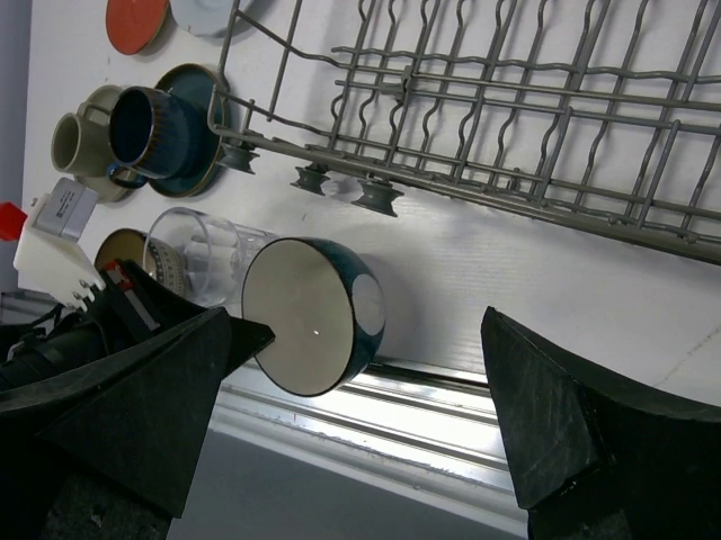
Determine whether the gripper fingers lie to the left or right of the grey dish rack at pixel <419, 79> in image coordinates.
Left

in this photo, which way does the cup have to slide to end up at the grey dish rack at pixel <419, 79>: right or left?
Right

